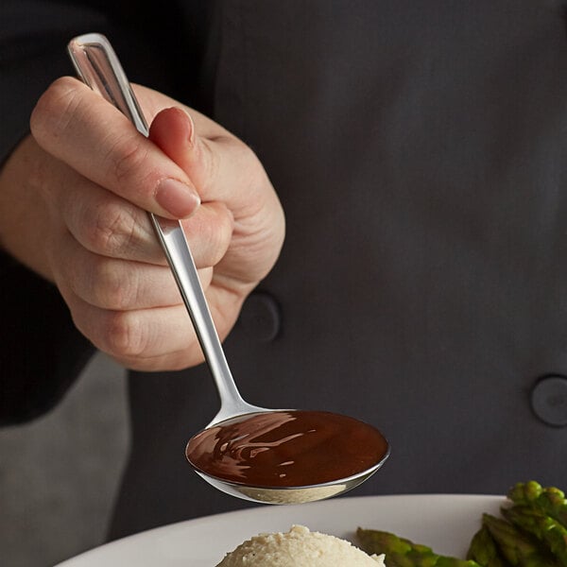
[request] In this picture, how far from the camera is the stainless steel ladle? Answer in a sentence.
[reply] That's 42.2 centimeters.
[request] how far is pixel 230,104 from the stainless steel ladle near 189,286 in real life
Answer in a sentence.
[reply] It comes to 12.9 centimeters.
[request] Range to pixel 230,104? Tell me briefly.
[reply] 53.3 centimeters.
